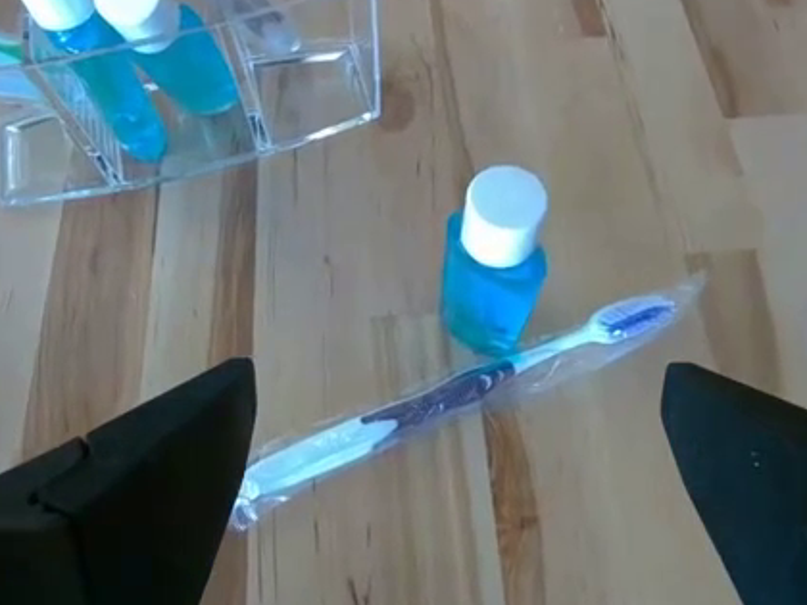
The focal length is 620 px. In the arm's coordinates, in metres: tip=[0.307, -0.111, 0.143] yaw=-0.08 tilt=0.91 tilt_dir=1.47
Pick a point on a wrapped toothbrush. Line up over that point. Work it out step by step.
Wrapped toothbrush: pixel (454, 402)
Spot straight below the gripper: (420, 545)
Error right in the picture ≈ 0.013 m
Error up in the picture ≈ 0.050 m
Picture right, in the arm's axes = (cos(yaw), sin(yaw)) = (cos(-0.08), sin(-0.08)) = (0.997, -0.080)
Picture up, in the arm's axes = (-sin(yaw), cos(yaw)) = (0.080, 0.997)
Move = error right * picture right + error up * picture up = 0.013 * (0.997, -0.080) + 0.050 * (0.080, 0.997) = (0.017, 0.049) m
New position = tip + move = (0.307, -0.111) + (0.017, 0.049) = (0.324, -0.062) m
Length of the move = sqrt(0.017^2 + 0.049^2) = 0.052 m
Already lined up (within 0.02 m)? 0.052 >= 0.02, so no
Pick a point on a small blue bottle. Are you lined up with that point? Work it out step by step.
Small blue bottle: pixel (494, 256)
Spot straight below the gripper: (420, 545)
Error right in the picture ≈ 0.019 m
Error up in the picture ≈ 0.066 m
Picture right, in the arm's axes = (cos(yaw), sin(yaw)) = (cos(-0.08), sin(-0.08)) = (0.997, -0.080)
Picture up, in the arm's axes = (-sin(yaw), cos(yaw)) = (0.080, 0.997)
Move = error right * picture right + error up * picture up = 0.019 * (0.997, -0.080) + 0.066 * (0.080, 0.997) = (0.024, 0.064) m
New position = tip + move = (0.307, -0.111) + (0.024, 0.064) = (0.331, -0.047) m
Length of the move = sqrt(0.024^2 + 0.064^2) = 0.068 m
Lined up (within 0.02 m)? 0.068 >= 0.02, so no
